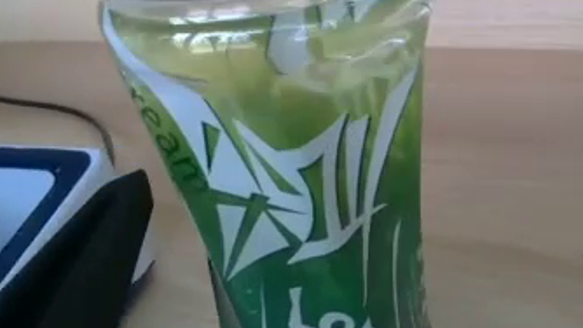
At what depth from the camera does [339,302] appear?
0.428ft

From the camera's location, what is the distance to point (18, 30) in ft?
2.02

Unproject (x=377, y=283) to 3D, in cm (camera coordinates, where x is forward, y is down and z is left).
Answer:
(13.3, 2.8, -2.1)

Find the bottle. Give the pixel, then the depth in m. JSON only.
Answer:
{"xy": [301, 246], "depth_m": 0.120}

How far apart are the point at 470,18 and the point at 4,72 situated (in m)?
0.42

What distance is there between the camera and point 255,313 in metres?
0.14

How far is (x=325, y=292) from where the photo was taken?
0.13 m

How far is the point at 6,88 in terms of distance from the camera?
20.55 inches

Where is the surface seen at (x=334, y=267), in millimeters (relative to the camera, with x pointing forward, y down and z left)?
(124, 23, -10)

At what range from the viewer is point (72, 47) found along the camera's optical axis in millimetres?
567

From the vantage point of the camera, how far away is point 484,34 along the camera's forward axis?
1.463ft

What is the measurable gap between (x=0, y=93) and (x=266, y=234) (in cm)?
47.0

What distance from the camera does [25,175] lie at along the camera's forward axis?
24.2 cm
